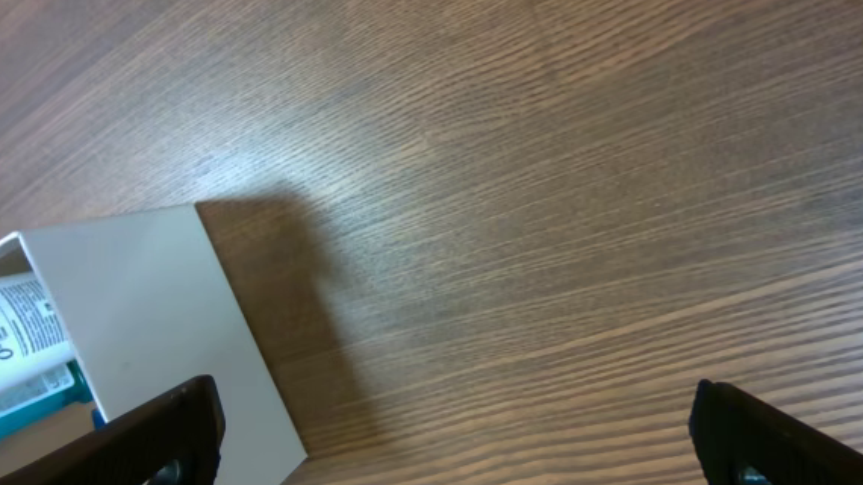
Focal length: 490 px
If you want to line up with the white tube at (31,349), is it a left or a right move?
left
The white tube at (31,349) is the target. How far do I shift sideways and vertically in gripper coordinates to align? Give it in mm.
left: 218 millimetres, down: 87 millimetres
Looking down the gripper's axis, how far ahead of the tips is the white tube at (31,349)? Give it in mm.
120 millimetres
